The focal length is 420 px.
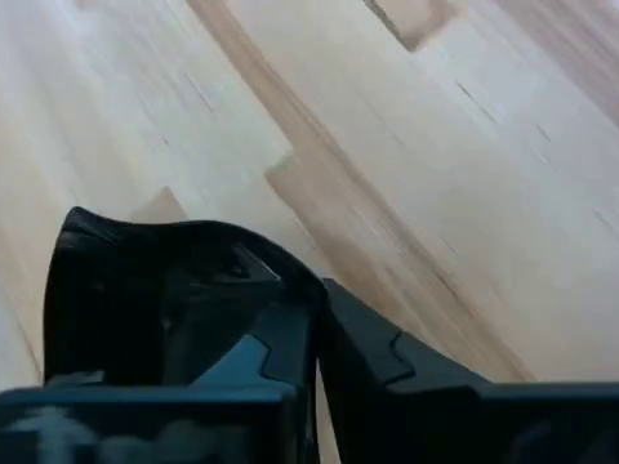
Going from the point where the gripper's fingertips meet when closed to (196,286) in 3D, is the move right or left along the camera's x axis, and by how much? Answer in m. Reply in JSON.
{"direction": "left", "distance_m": 0.037}

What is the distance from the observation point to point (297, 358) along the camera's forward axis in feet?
0.21

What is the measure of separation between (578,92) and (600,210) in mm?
31

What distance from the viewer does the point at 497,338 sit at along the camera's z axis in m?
0.11

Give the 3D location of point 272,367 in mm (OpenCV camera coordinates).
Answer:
(-6, 20, 62)

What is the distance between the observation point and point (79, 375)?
0.413 ft

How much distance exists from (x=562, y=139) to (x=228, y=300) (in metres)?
0.10

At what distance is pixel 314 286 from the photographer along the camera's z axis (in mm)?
101

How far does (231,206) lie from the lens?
137 millimetres

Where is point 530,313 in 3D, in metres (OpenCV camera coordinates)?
(0.056, 0.021, 0.111)

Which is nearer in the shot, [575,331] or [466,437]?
[466,437]

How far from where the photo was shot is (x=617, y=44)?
110 millimetres

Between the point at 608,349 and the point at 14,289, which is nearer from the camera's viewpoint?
the point at 608,349

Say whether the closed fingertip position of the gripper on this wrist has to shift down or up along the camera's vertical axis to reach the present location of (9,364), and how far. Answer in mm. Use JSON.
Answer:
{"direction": "down", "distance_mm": 36}

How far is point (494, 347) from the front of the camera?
0.371ft

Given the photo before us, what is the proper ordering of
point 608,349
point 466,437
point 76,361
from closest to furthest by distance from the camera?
point 466,437
point 608,349
point 76,361

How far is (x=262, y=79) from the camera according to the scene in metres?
0.14

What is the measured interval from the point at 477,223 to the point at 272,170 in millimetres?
62

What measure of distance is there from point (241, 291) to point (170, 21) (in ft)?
0.34

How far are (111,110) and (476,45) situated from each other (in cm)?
12.7

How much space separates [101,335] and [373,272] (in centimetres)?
8.6

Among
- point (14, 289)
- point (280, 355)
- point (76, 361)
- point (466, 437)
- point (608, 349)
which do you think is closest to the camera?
point (466, 437)

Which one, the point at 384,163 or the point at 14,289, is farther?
the point at 14,289

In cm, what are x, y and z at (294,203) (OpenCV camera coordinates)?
(-0.5, -0.9, 13.1)

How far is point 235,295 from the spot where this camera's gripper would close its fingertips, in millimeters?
27

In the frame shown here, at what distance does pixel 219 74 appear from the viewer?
0.14 meters

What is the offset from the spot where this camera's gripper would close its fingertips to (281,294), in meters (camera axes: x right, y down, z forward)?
(-0.009, -0.004, -0.016)
